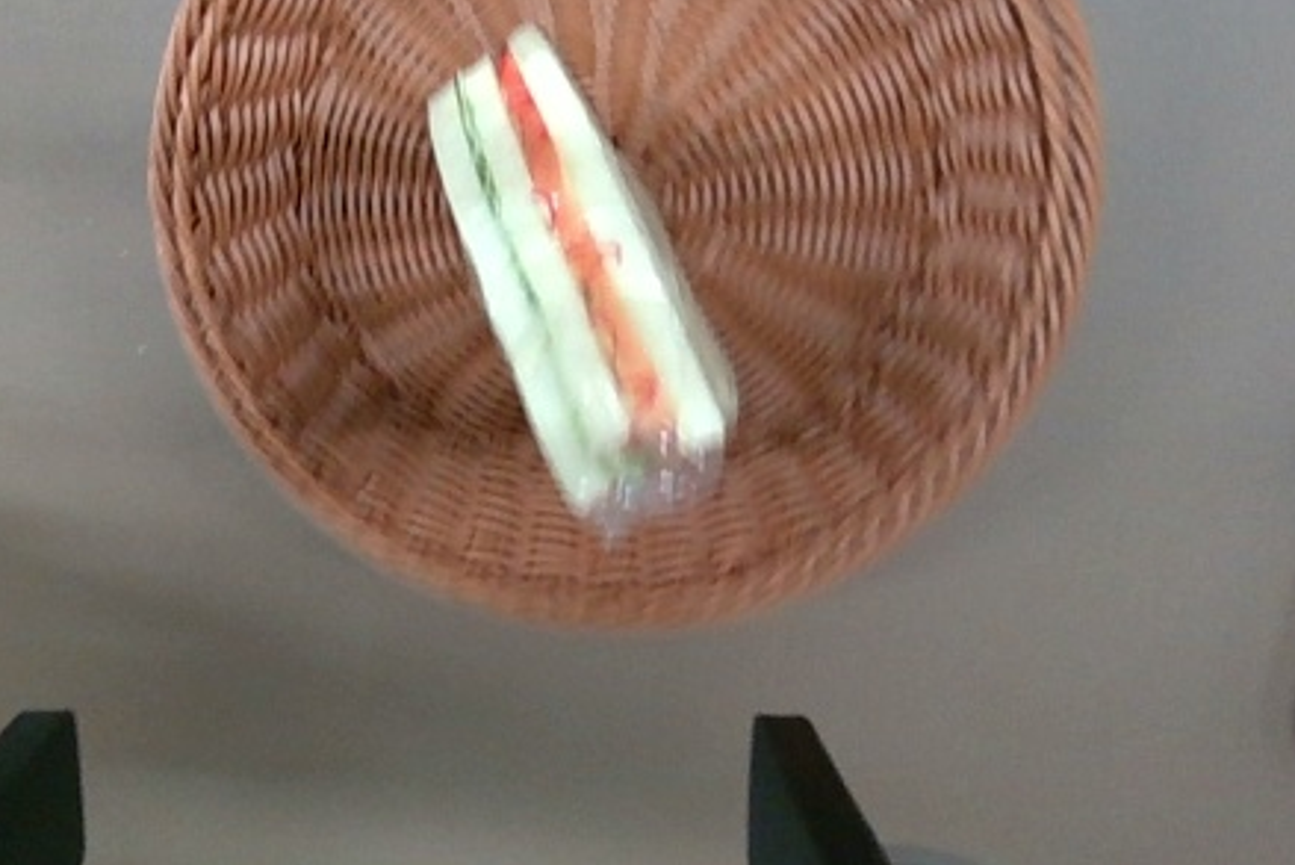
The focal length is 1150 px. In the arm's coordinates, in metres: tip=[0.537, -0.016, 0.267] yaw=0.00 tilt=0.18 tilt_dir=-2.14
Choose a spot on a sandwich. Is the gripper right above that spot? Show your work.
Sandwich: at (615, 361)
Going straight down, the gripper lands at: (521, 362)
Error right in the picture ≈ 0.026 m
Error up in the picture ≈ 0.003 m
Picture right, in the arm's axes = (cos(yaw), sin(yaw)) = (cos(0.00), sin(0.00)) = (1.000, 0.000)
Picture up, in the arm's axes = (-sin(yaw), cos(yaw)) = (0.000, 1.000)
Move = error right · picture right + error up · picture up = 0.026 · (1.000, 0.000) + 0.003 · (0.000, 1.000) = (0.026, 0.003) m
Goal = tip + move = (0.537, -0.016) + (0.026, 0.003) = (0.563, -0.013) m
Distance to move = √(0.026² + 0.003²) = 0.026 m
Lined up (within 0.02 m)? 0.026 ≥ 0.02, so no
